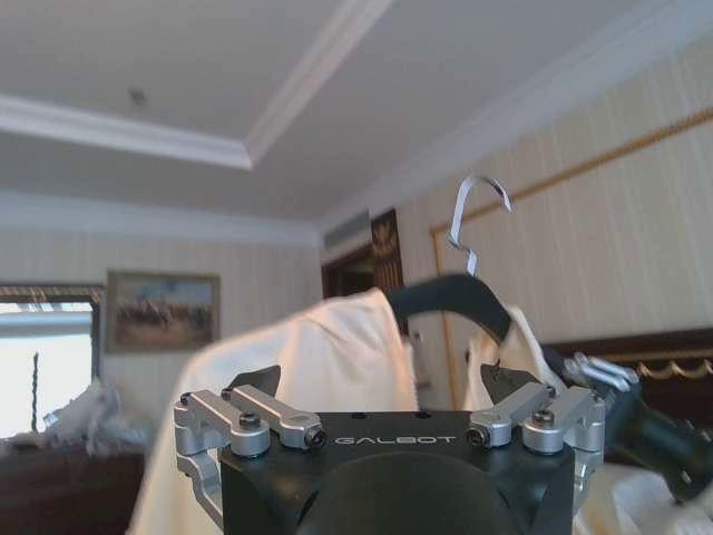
Operator: how far between the spot at (237, 166) and the spot at (657, 365)
Answer in m. Just the number.
Robot: 2.50
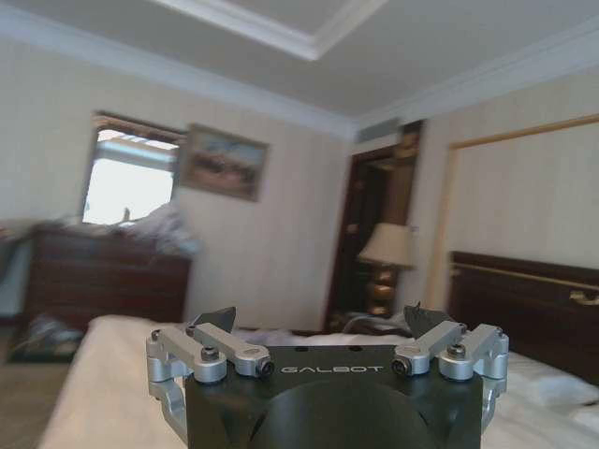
Operator: how far between the spot at (348, 26) and the spot at (286, 215)
Answer in m. Just the number.
Robot: 1.98
